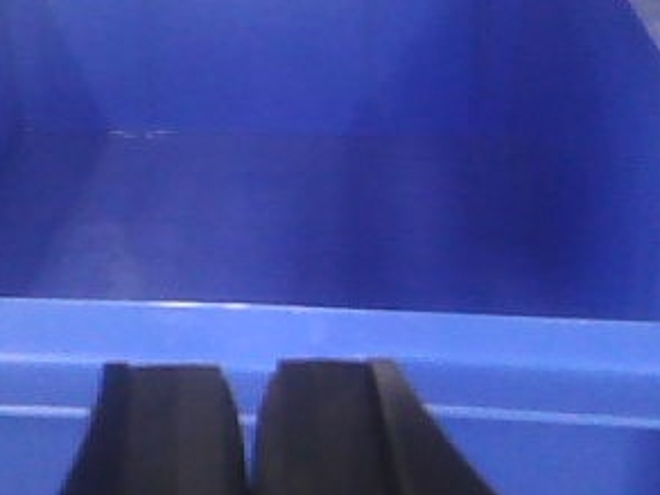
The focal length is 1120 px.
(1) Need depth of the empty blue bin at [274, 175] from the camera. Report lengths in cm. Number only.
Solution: 66.3
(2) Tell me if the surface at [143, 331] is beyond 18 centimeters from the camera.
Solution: yes
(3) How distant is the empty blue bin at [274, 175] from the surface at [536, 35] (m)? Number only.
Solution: 0.170
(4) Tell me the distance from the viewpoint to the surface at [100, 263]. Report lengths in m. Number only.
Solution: 0.576
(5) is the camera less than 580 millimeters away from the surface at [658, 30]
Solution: yes
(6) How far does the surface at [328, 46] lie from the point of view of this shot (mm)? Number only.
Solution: 693
